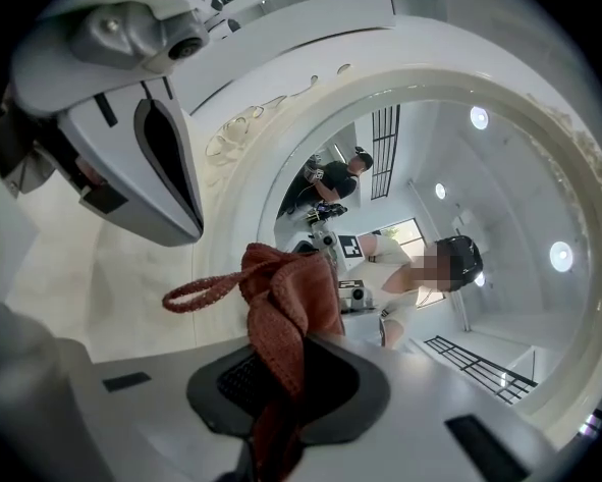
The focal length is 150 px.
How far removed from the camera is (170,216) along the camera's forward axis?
61 mm

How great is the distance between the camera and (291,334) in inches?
3.01

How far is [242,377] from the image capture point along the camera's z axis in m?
0.054

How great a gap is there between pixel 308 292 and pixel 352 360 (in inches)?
1.93

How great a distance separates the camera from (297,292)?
9.4 centimetres

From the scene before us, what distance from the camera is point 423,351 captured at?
3215mm

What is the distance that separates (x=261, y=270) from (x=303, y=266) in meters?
0.028

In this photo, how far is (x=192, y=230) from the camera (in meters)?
0.081

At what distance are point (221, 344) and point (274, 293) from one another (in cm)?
4.2

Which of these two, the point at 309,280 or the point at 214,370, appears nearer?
the point at 214,370

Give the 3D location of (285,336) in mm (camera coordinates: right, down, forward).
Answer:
(-8, 52, 75)

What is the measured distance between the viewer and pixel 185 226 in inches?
2.96

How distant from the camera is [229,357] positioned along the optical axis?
0.183 feet

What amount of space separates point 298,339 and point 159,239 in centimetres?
9.6

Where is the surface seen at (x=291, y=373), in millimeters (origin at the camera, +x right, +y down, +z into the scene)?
(-4, 70, 65)

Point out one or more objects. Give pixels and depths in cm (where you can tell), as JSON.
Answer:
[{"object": "cloth", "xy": [286, 299], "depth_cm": 8.5}, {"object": "mirror glass", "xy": [447, 190]}]
